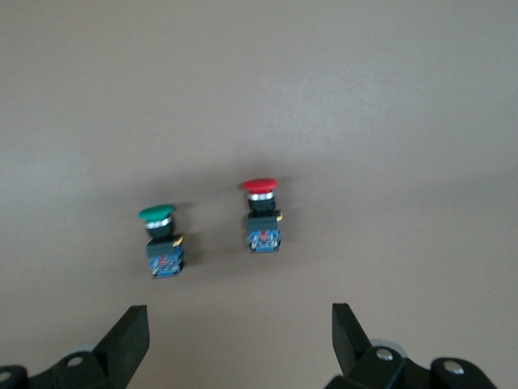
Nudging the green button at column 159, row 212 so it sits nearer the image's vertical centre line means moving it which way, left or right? right
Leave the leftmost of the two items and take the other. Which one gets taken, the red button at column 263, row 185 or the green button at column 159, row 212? the red button
